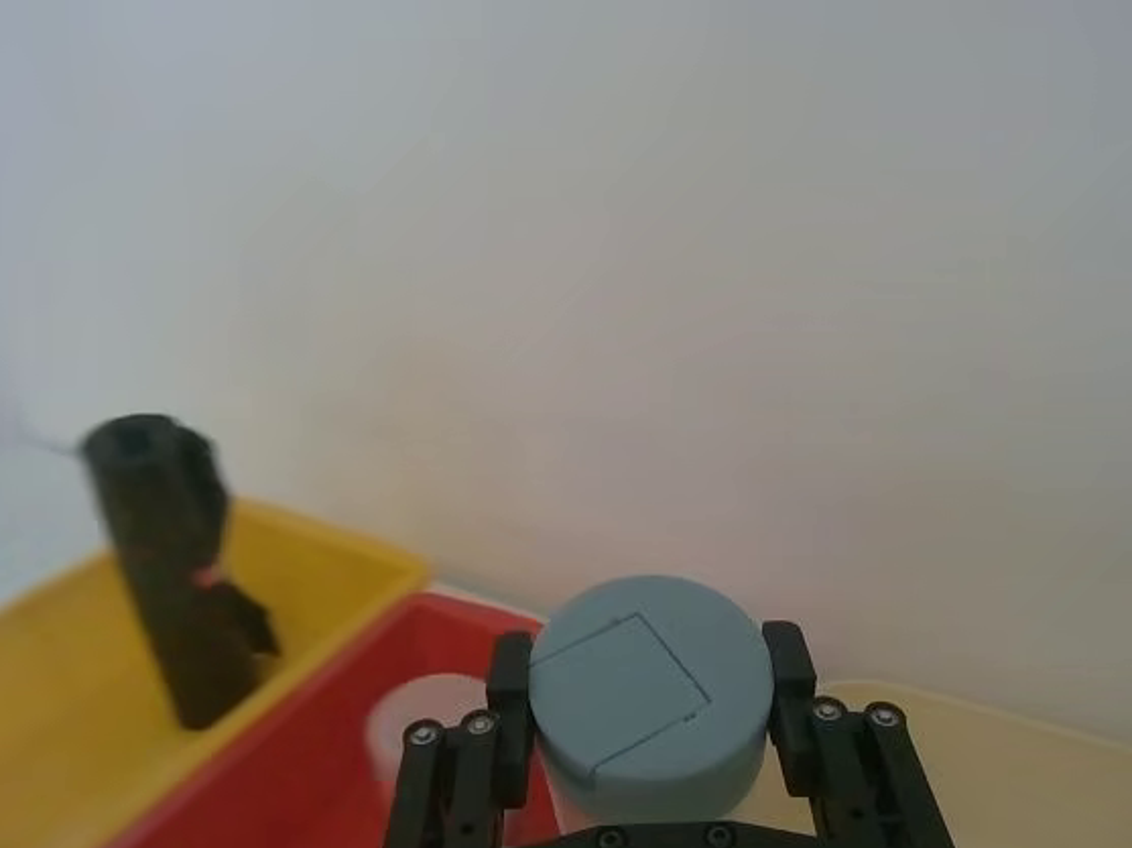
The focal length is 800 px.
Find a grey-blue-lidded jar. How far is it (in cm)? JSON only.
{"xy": [651, 670], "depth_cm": 15.8}
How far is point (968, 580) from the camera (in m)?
0.361
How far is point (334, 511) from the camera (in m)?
0.550
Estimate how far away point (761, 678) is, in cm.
15.6
